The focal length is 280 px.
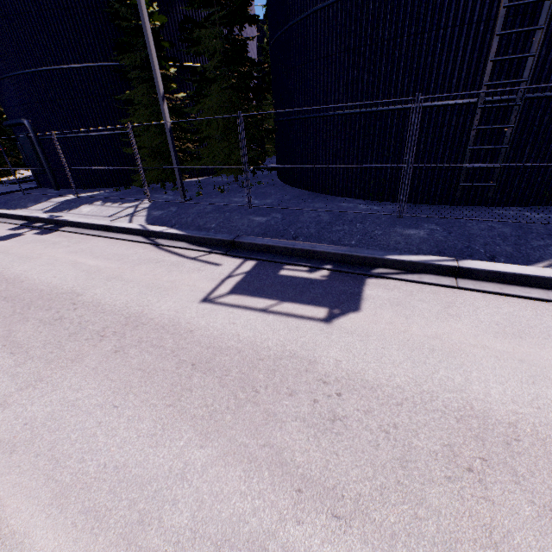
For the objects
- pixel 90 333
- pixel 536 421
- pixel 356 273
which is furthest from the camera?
pixel 356 273

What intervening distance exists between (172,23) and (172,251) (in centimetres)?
1488

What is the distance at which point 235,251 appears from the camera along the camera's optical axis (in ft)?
23.0

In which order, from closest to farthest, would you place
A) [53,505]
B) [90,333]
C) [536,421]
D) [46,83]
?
1. [53,505]
2. [536,421]
3. [90,333]
4. [46,83]

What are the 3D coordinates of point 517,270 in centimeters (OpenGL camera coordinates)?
(427, 10, -487)

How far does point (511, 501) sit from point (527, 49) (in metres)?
9.96

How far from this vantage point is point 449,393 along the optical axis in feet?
10.3

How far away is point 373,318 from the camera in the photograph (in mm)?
4402

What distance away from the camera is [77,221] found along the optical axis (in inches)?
386

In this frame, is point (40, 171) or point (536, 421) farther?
point (40, 171)

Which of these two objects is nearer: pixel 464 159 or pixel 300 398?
pixel 300 398

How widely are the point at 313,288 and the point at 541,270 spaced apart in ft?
13.0

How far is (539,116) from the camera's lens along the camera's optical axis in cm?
750

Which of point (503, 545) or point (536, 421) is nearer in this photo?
point (503, 545)

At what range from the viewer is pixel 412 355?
12.0 ft

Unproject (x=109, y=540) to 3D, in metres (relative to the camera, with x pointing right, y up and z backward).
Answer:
(-1.32, -2.09, -2.18)

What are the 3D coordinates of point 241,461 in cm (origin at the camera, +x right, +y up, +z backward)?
(-33, -177, -263)

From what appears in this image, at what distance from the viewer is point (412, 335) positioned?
4.02 meters

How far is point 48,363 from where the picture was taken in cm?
398

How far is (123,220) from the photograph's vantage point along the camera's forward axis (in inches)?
438

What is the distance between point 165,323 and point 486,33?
10419 millimetres

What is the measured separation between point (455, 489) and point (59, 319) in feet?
20.0

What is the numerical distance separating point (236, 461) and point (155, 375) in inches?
64.8
